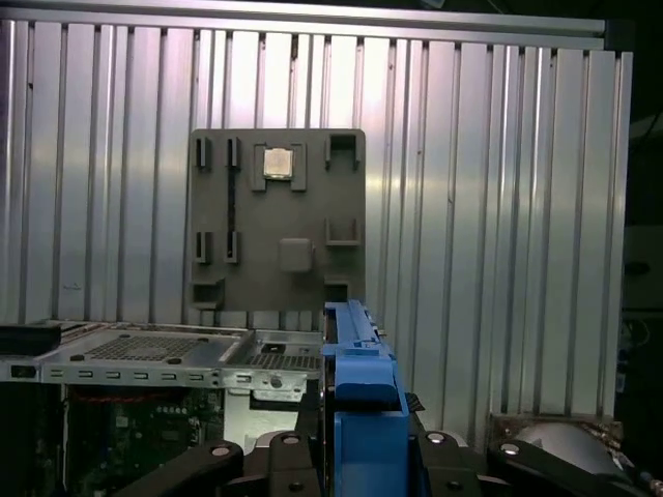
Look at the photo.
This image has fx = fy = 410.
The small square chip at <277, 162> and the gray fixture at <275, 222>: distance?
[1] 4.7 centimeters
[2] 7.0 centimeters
[2] 7.0 centimeters
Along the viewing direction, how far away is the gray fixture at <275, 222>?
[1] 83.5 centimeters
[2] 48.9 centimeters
[2] 48.9 centimeters
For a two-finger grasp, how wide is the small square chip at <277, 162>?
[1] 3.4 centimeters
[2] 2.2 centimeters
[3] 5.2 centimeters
[1] 3.4 centimeters
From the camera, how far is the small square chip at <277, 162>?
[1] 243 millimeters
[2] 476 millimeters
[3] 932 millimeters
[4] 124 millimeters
[2] 476 millimeters
